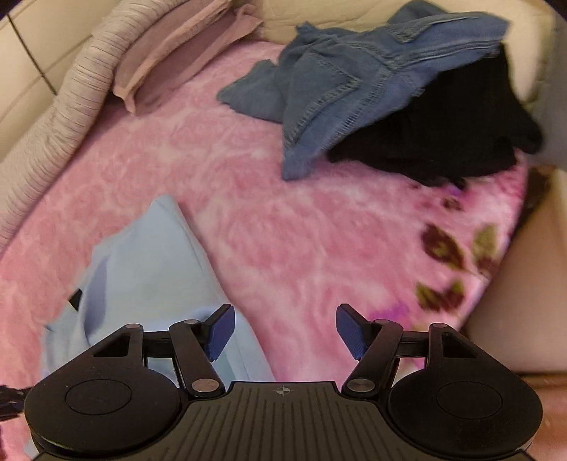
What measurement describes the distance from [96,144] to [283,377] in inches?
23.34

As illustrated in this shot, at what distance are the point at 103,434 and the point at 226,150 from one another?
362 mm

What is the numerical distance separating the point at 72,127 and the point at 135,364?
720 mm

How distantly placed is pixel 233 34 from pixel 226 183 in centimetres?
54.0

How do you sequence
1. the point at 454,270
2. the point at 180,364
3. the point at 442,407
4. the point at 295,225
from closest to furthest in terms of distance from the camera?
the point at 442,407, the point at 180,364, the point at 454,270, the point at 295,225

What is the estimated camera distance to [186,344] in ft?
0.26

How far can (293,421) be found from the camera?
47 millimetres

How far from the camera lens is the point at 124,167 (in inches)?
15.38

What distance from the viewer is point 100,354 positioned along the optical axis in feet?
0.21

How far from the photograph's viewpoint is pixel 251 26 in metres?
0.55

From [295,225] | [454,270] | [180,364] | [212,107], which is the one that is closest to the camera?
[180,364]

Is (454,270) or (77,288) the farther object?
(77,288)

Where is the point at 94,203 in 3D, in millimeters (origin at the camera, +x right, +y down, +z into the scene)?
(-318, -77, 368)

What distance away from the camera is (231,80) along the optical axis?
449mm

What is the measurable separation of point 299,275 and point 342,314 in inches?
5.16

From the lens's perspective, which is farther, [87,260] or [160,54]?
[160,54]

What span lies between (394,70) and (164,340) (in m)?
0.28

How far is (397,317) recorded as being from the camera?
211 millimetres

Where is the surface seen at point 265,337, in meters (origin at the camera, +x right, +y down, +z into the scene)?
(-0.014, 0.078, 0.227)

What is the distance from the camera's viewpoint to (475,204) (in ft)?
0.79

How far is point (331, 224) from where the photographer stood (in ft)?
0.87

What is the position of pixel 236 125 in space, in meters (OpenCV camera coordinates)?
(-0.069, -0.188, 0.373)
